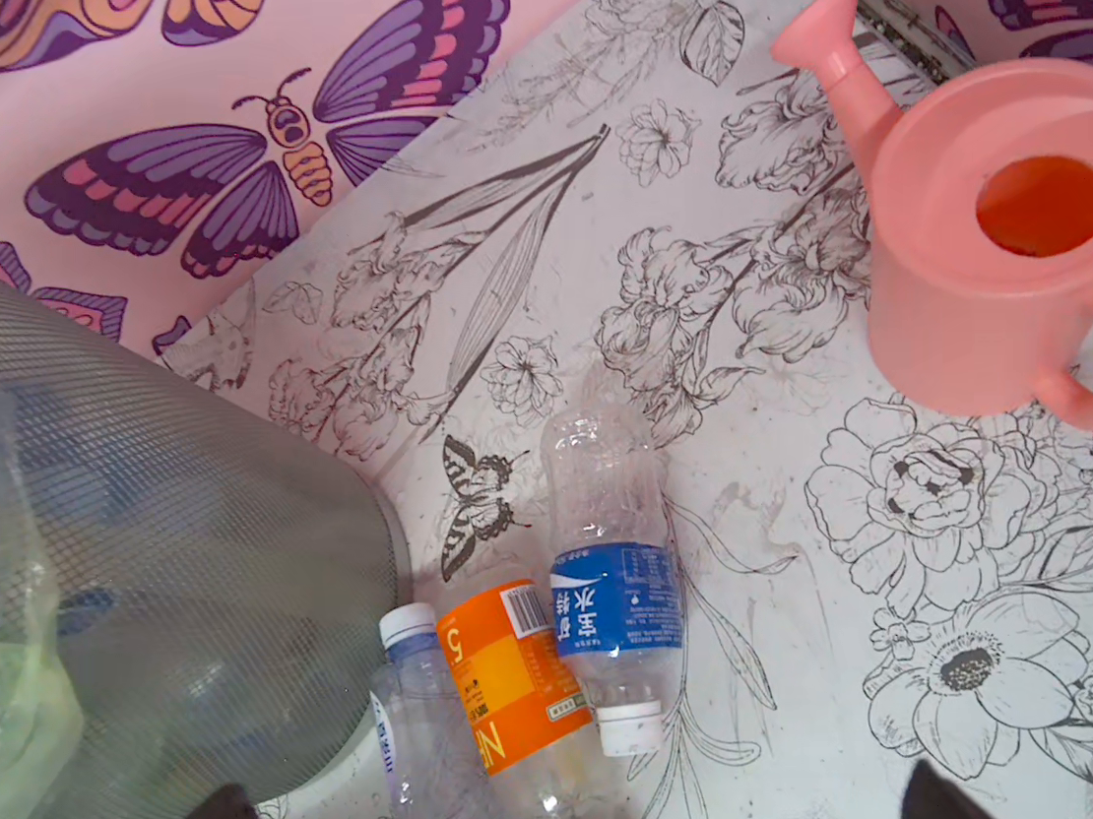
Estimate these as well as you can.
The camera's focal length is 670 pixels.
Operator: If this image loads line by line from the top down, which of the orange-label bottle at pixel x=527, y=707 or the Pocari Sweat bottle at pixel x=611, y=575 appears on screen first?
Robot: the Pocari Sweat bottle
Operator: In standard image coordinates, where y grows downward, which of the Pocari Sweat bottle at pixel x=611, y=575 or the orange-label bottle at pixel x=527, y=707 has the larger y value?
Robot: the orange-label bottle
